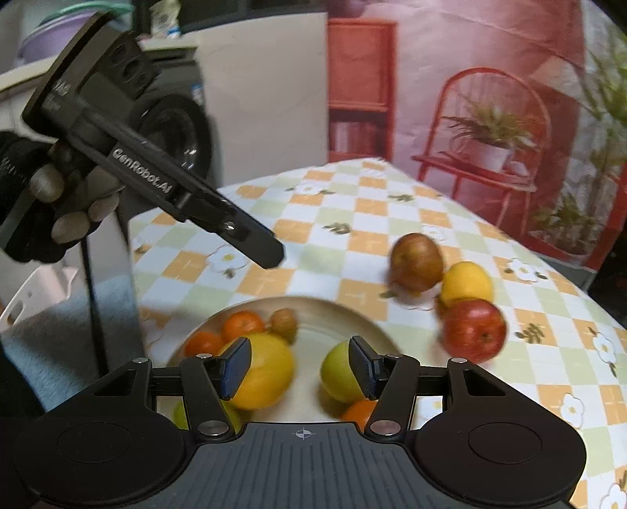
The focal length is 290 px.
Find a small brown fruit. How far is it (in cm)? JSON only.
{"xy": [283, 322], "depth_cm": 25.0}
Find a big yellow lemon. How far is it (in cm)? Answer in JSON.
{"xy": [260, 370], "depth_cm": 18.6}
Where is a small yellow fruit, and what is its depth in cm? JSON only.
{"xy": [466, 283], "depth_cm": 25.7}
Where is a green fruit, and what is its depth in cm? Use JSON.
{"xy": [338, 371], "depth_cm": 18.8}
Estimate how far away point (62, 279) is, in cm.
61.6
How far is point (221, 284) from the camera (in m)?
0.332
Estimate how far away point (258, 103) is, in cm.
113.9
